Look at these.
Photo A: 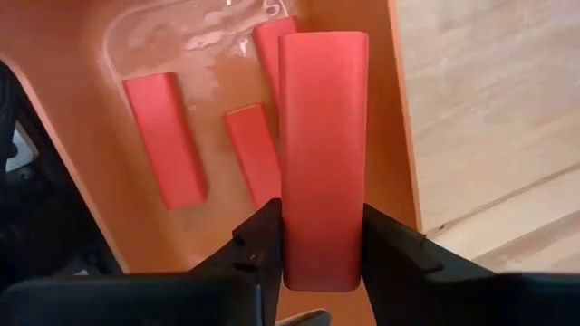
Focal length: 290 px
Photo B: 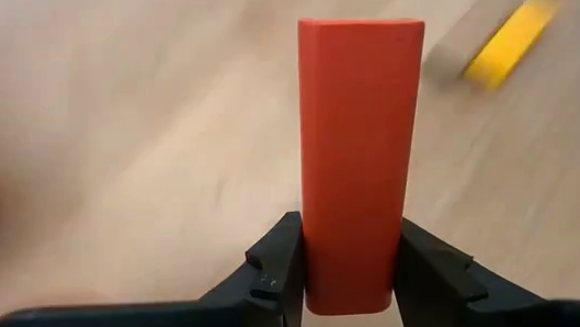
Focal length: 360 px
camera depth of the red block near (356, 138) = 0.08 meters
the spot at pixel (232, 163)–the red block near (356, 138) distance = 0.15 meters
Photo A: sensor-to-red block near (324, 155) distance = 0.08 meters
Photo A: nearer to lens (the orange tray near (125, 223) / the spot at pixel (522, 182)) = the orange tray near (125, 223)
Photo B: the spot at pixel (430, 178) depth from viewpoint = 0.22 meters
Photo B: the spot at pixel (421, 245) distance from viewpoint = 0.08 meters
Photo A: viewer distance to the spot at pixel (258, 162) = 0.18 meters
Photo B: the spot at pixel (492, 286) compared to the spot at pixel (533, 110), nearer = the spot at pixel (492, 286)
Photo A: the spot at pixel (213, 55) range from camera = 0.17 meters
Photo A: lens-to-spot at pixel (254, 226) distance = 0.08 meters
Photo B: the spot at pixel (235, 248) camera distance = 0.21 meters
